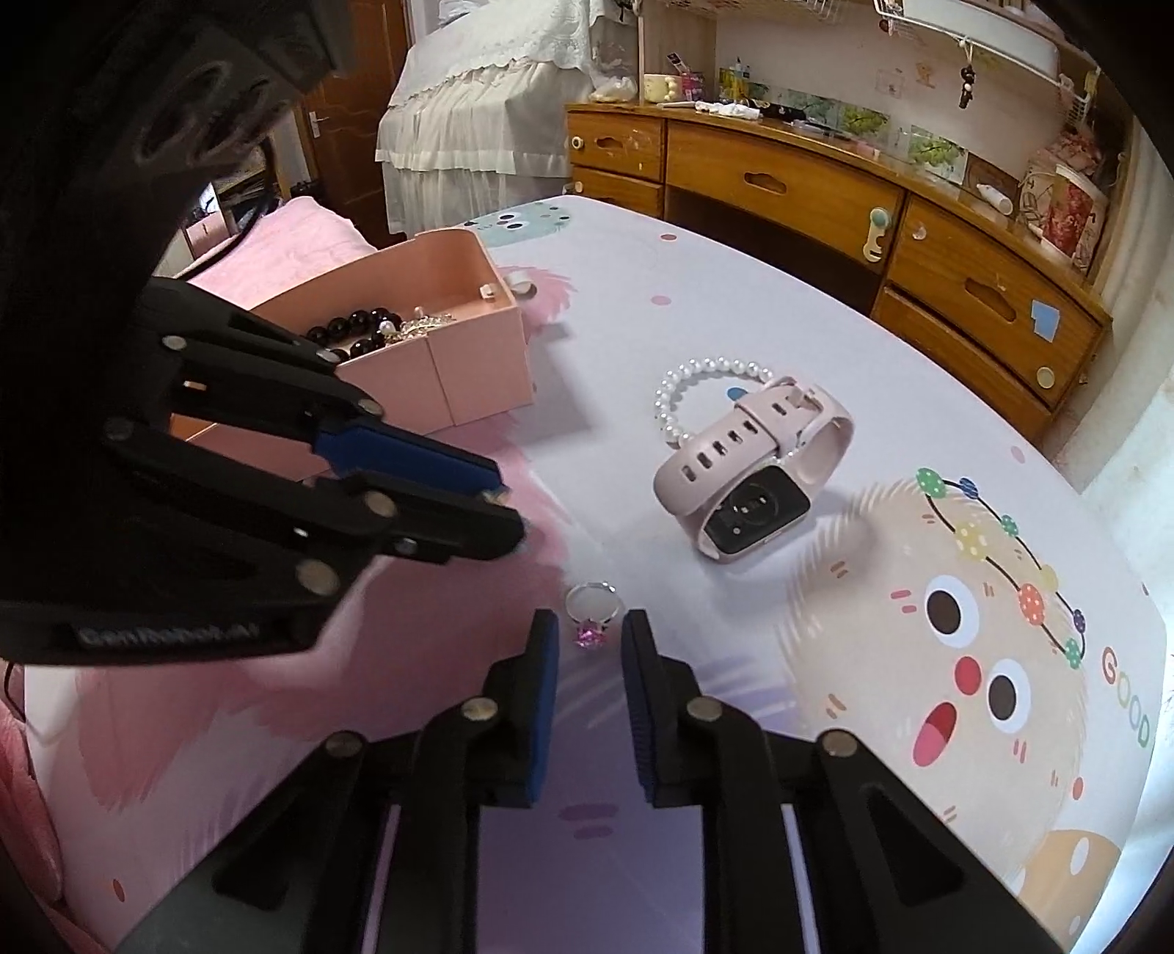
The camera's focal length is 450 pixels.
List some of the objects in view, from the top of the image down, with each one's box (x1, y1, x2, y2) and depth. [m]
- pink box: [191, 228, 533, 479]; 0.166 m
- white pearl bracelet: [654, 357, 773, 446]; 0.186 m
- pink smartwatch: [654, 376, 854, 562]; 0.108 m

